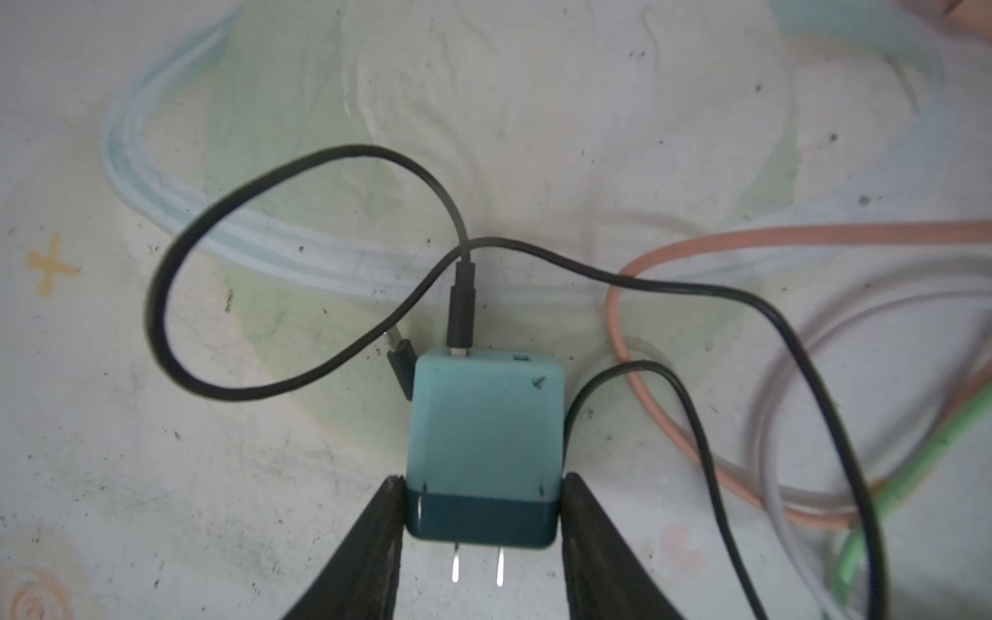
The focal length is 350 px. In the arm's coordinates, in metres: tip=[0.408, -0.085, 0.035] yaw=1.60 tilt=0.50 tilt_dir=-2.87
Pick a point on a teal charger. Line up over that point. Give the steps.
Teal charger: pixel (486, 424)
Spot straight below the gripper: (480, 499)
Gap right in the picture ≈ 0.002 m
Gap up in the picture ≈ 0.021 m
Picture right, in the arm's axes = (cos(yaw), sin(yaw)) = (cos(1.60), sin(1.60)) = (-0.029, 1.000)
Picture up, in the arm's axes = (-sin(yaw), cos(yaw)) = (-1.000, -0.029)
Move = gap right × picture right + gap up × picture up = 0.002 × (-0.029, 1.000) + 0.021 × (-1.000, -0.029) = (-0.021, 0.001) m
Goal = tip + move = (0.408, -0.085) + (-0.021, 0.001) = (0.387, -0.084) m
Length of the move = √((-0.021)² + 0.001²) = 0.021 m
Already lined up (within 0.02 m)? 0.021 ≥ 0.02, so no
